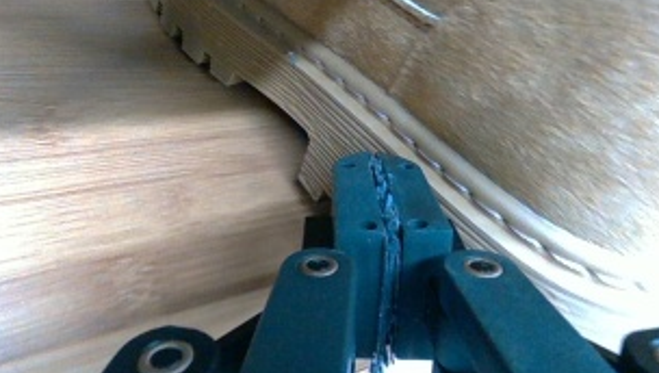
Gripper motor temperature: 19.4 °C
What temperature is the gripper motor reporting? 19.4 °C
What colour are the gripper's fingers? They are a dark teal colour.
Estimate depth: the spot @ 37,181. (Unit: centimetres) 13.0cm
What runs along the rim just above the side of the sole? A line of stitching
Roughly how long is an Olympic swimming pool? 50 metres
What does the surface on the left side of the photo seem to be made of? It seems to be made of wood.
